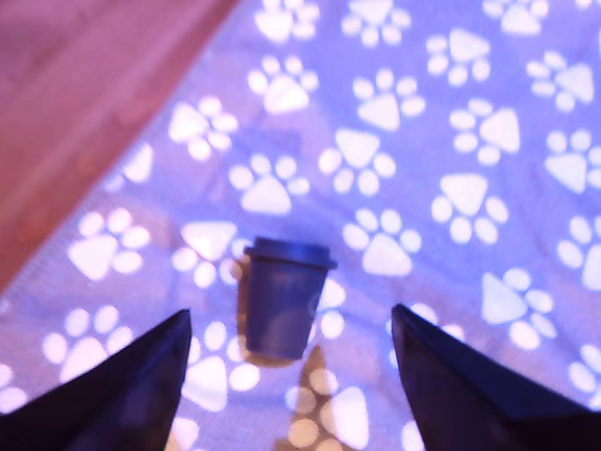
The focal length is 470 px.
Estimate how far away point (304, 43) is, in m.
0.230
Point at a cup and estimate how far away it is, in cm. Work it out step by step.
Location: (286, 270)
Opposite edges: (276, 357), (293, 243)
Span in the image = sqrt((293 - 276)^2 + (357 - 243)^2) = 115 px
Real span: about 4.0 cm
Distance = focal length * real span / span in the image = 470 * 4.0 / 115 = 16.3 cm
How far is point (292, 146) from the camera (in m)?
0.212
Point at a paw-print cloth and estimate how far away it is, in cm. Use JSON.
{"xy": [398, 115], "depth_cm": 21.7}
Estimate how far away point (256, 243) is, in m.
0.176
